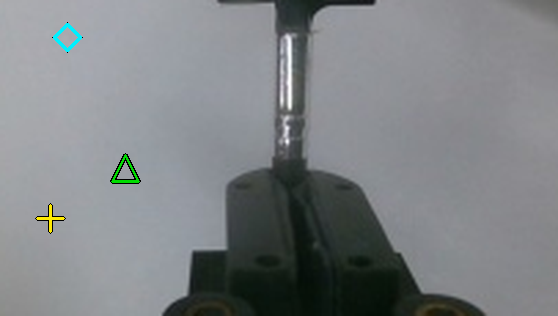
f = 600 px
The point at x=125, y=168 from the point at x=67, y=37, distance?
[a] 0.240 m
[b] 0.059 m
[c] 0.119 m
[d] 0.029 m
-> [b] 0.059 m
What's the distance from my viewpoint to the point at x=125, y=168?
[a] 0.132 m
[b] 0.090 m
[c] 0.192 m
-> [c] 0.192 m
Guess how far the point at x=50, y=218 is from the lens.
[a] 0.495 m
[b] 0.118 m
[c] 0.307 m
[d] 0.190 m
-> [d] 0.190 m
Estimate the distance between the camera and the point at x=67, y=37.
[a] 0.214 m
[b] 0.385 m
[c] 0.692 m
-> [a] 0.214 m
